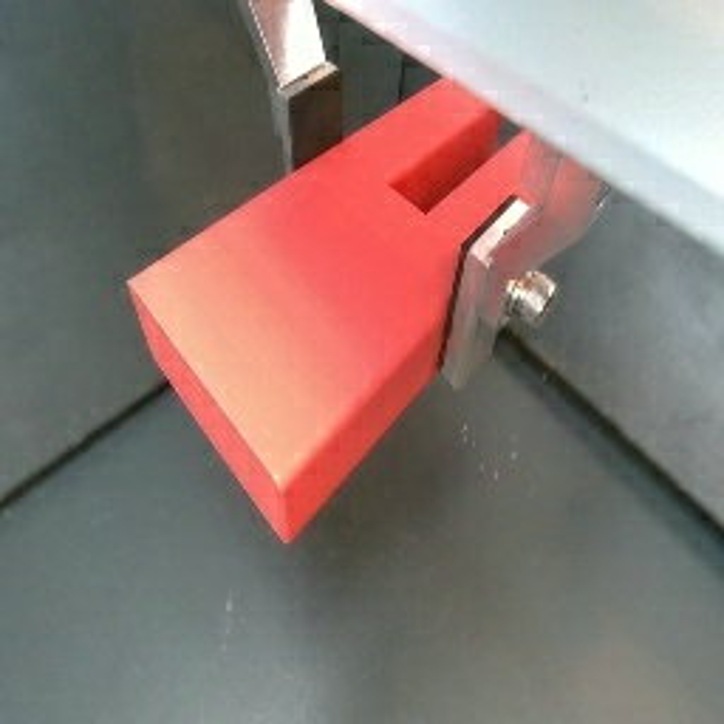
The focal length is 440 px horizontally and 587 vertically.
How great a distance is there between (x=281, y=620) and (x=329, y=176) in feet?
0.426

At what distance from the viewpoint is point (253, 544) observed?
0.625 ft

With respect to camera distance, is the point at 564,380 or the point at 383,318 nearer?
the point at 383,318

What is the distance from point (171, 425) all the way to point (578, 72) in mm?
203

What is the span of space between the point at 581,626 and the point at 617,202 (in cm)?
15.0

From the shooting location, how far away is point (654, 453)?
0.204 meters

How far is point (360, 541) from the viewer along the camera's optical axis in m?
0.193

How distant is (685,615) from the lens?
18.3 cm

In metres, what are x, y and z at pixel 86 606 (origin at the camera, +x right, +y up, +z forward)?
(-0.107, -0.073, 0.176)

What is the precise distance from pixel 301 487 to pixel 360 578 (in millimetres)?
97

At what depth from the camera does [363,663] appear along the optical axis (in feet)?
0.560

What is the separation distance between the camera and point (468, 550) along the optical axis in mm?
193

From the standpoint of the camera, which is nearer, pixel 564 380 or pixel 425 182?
pixel 425 182

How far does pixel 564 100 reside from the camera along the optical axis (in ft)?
0.208

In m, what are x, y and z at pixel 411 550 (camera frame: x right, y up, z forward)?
(0.025, -0.060, 0.192)

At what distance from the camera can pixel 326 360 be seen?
0.372ft

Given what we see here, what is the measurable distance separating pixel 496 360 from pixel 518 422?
0.100 ft

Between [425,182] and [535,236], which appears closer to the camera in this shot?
[535,236]

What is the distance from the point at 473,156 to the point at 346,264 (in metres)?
0.094

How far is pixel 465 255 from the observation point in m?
0.113

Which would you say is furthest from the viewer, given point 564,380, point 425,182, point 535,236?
point 564,380

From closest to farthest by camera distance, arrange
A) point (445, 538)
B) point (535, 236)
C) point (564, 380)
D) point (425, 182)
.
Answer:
point (535, 236) → point (425, 182) → point (445, 538) → point (564, 380)

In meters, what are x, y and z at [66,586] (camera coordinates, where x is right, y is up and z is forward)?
(-0.117, -0.068, 0.179)
